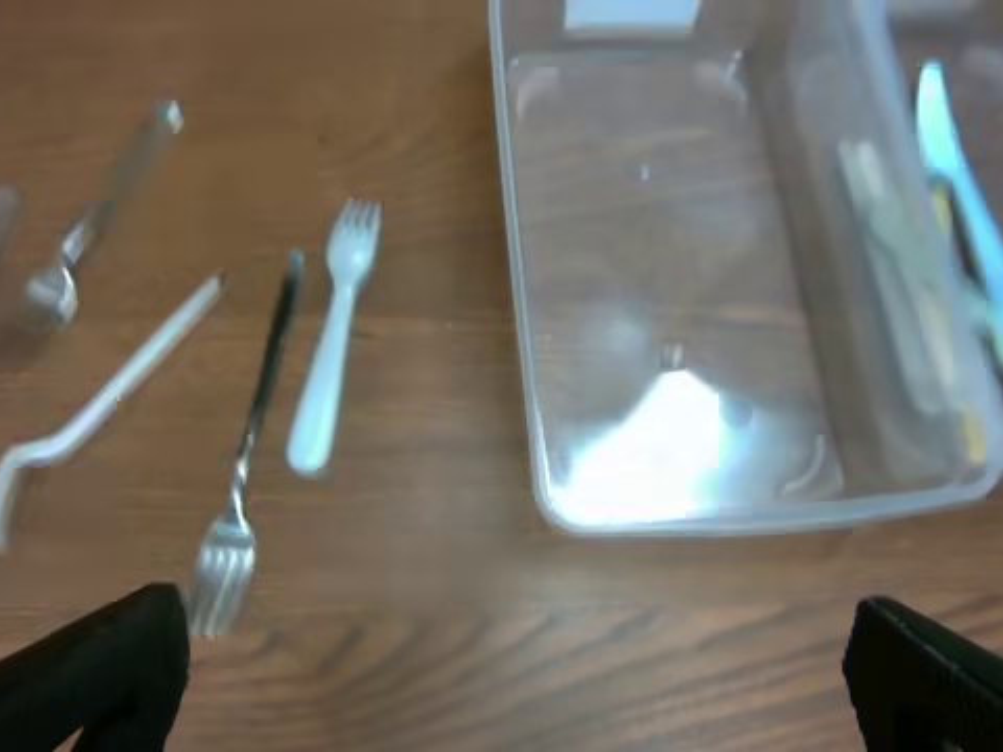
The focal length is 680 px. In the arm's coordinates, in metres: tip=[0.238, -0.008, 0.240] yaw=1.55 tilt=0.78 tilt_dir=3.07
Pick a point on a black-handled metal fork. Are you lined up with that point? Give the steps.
Black-handled metal fork: pixel (251, 450)
Spot straight below the gripper: (490, 610)
Offset right in the picture ≈ -0.124 m
Offset up in the picture ≈ 0.075 m
Picture right, in the arm's axes = (cos(yaw), sin(yaw)) = (cos(1.55), sin(1.55)) = (0.021, 1.000)
Picture up, in the arm's axes = (-sin(yaw), cos(yaw)) = (-1.000, 0.021)
Move = offset right × picture right + offset up × picture up = -0.124 × (0.021, 1.000) + 0.075 × (-1.000, 0.021) = (-0.078, -0.122) m
Goal = tip + move = (0.238, -0.008) + (-0.078, -0.122) = (0.160, -0.130) m
Length of the move = √((-0.078)² + (-0.122)²) = 0.145 m
Lined up (within 0.02 m)? 0.145 ≥ 0.02, so no
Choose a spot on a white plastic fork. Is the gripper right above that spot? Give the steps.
White plastic fork: pixel (329, 337)
Spot straight below the gripper: (490, 610)
Offset right in the picture ≈ -0.090 m
Offset up in the picture ≈ 0.137 m
Picture right, in the arm's axes = (cos(yaw), sin(yaw)) = (cos(1.55), sin(1.55)) = (0.021, 1.000)
Picture up, in the arm's axes = (-sin(yaw), cos(yaw)) = (-1.000, 0.021)
Move = offset right × picture right + offset up × picture up = -0.090 × (0.021, 1.000) + 0.137 × (-1.000, 0.021) = (-0.139, -0.087) m
Goal = tip + move = (0.238, -0.008) + (-0.139, -0.087) = (0.099, -0.095) m
Length of the move = √((-0.139)² + (-0.087)²) = 0.164 m
Lined up (within 0.02 m)? 0.164 ≥ 0.02, so no
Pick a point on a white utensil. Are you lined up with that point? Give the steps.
White utensil: pixel (97, 408)
Spot straight below the gripper: (490, 610)
Offset right in the picture ≈ -0.205 m
Offset up in the picture ≈ 0.095 m
Picture right, in the arm's axes = (cos(yaw), sin(yaw)) = (cos(1.55), sin(1.55)) = (0.021, 1.000)
Picture up, in the arm's axes = (-sin(yaw), cos(yaw)) = (-1.000, 0.021)
Move = offset right × picture right + offset up × picture up = -0.205 × (0.021, 1.000) + 0.095 × (-1.000, 0.021) = (-0.099, -0.203) m
Goal = tip + move = (0.238, -0.008) + (-0.099, -0.203) = (0.139, -0.211) m
Length of the move = √((-0.099)² + (-0.203)²) = 0.226 m
Lined up (within 0.02 m)? 0.226 ≥ 0.02, so no
